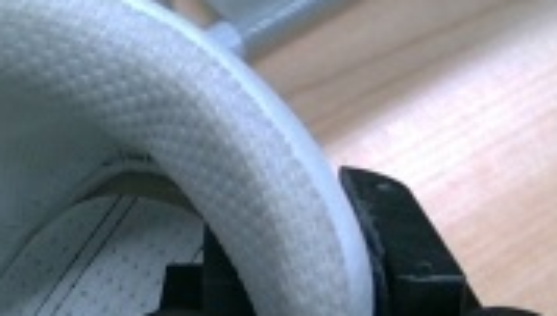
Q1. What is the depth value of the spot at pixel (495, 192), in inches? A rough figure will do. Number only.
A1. 7

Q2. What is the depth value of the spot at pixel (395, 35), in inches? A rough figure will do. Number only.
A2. 8

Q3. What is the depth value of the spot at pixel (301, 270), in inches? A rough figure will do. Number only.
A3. 3

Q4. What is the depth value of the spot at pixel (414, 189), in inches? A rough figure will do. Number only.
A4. 7

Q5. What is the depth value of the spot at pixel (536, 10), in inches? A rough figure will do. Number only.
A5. 8

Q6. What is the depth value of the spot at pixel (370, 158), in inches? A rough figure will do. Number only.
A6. 7

